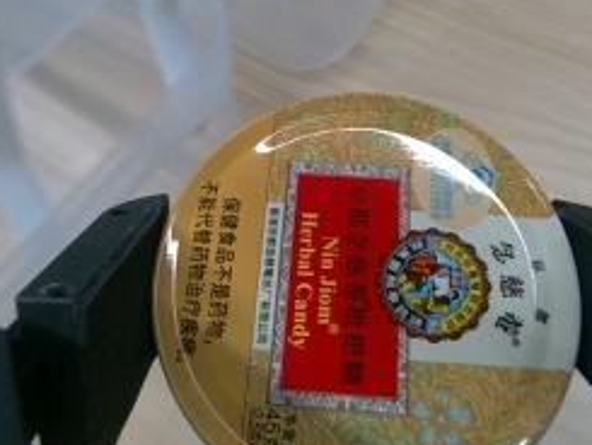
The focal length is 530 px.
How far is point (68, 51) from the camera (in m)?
0.298
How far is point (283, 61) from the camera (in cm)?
28.2
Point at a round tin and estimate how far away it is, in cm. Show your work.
Location: (366, 289)
Edge pixels: (158, 285), (576, 285)
Apparent span = 576 - 158 = 418 px
Actual span: about 6.4 cm
Depth = focal length * actual span / apparent span = 530 * 6.4 / 418 = 8.1 cm
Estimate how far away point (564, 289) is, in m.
0.080
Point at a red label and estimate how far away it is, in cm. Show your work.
Location: (341, 339)
Edge pixels: (339, 392), (353, 177)
Apparent span = sqrt((353 - 339)^2 + (392 - 177)^2) = 215 px
Actual span: about 3.3 cm
Depth = focal length * actual span / apparent span = 530 * 3.3 / 215 = 8.1 cm
